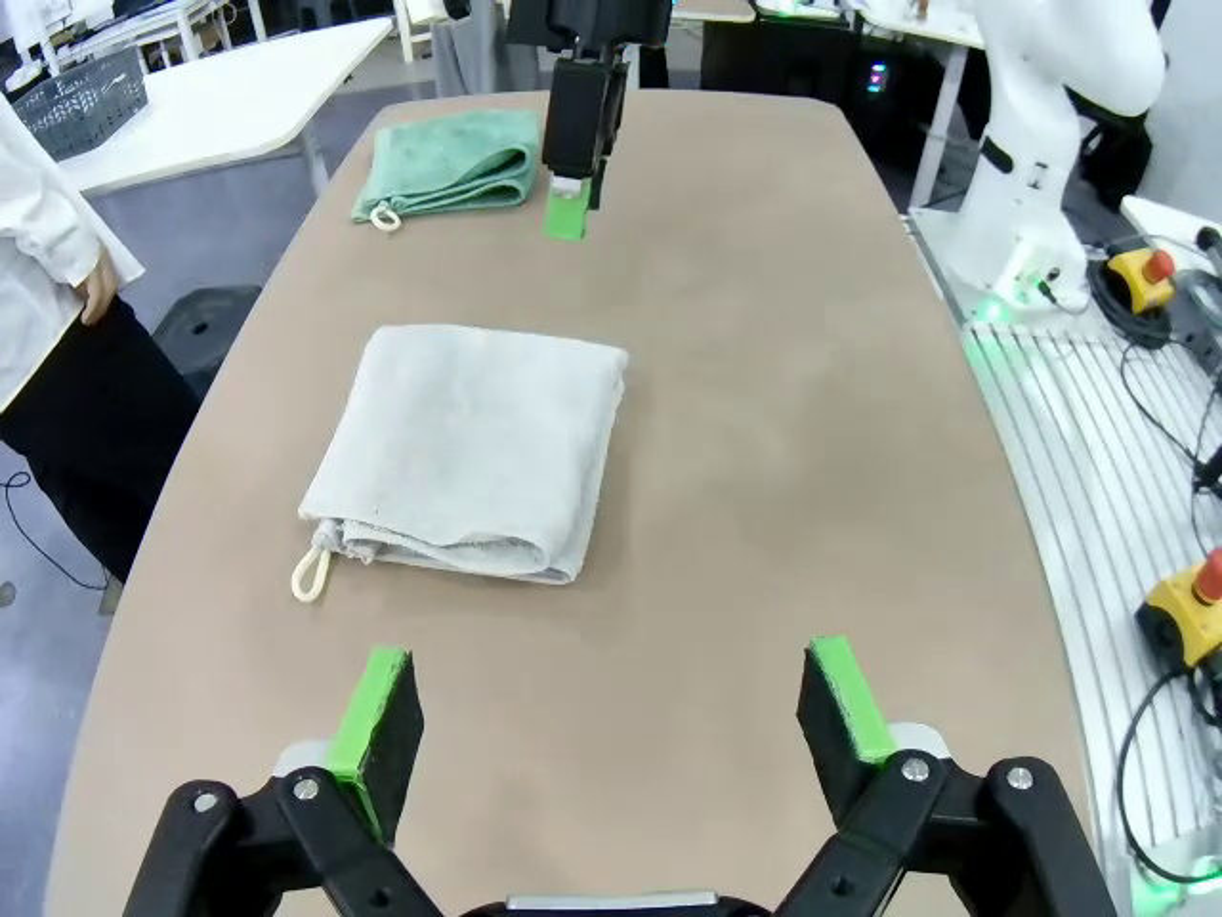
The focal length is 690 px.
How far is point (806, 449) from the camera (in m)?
0.440
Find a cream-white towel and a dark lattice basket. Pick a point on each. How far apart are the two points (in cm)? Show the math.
Cream-white towel: at (468, 449), depth ≈ 42.3 cm
Dark lattice basket: at (86, 98), depth ≈ 85.6 cm
Difference in the image plane ≈ 107.8 cm
Depth difference = 85.6 - 42.3 = 43.3 cm
Distance = sqrt(difference in the image plane^2 + depth difference^2) = sqrt(107.8^2 + 43.3^2) = 116.2 cm
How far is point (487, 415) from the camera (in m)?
0.439
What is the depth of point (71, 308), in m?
0.652
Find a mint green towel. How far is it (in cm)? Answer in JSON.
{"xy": [455, 161], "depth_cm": 64.3}
